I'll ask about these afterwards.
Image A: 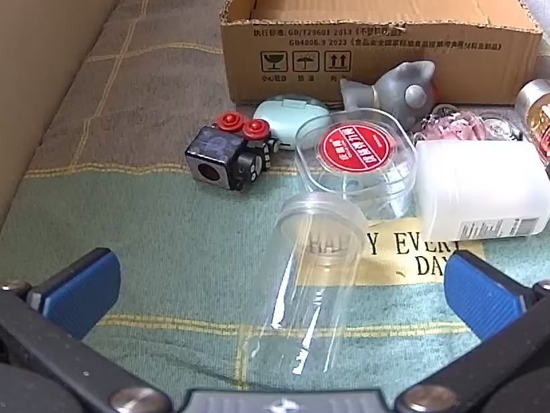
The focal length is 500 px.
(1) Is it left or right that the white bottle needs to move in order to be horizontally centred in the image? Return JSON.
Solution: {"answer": "left"}
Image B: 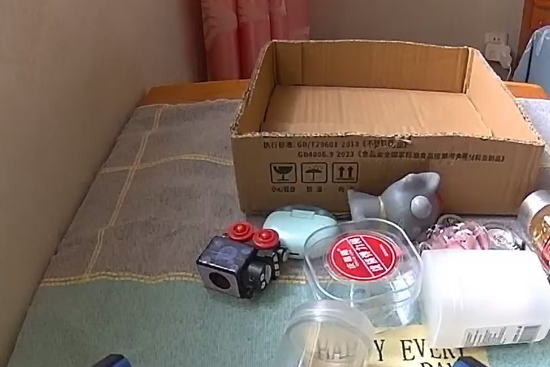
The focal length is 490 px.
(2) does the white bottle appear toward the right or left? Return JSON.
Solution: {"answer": "right"}
